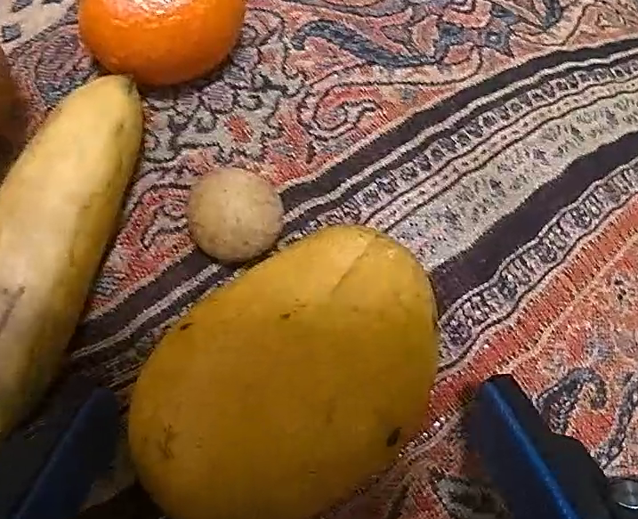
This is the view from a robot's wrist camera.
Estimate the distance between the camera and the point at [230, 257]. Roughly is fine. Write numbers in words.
Five inches
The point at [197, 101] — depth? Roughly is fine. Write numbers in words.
Six inches
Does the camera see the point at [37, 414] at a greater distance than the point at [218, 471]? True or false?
True
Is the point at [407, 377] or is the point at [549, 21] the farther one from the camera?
The point at [549, 21]
